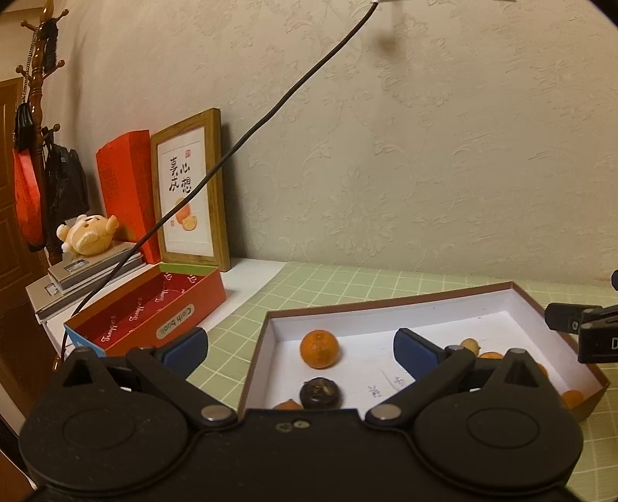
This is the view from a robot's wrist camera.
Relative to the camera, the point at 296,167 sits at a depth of 53.0 centimetres.
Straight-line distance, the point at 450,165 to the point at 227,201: 47.7 centimetres.
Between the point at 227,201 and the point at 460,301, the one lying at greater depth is the point at 227,201.
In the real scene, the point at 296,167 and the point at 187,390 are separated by 51.0 centimetres, point to point.
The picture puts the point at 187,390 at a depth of 6.8 centimetres.
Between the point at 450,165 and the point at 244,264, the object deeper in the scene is the point at 244,264.
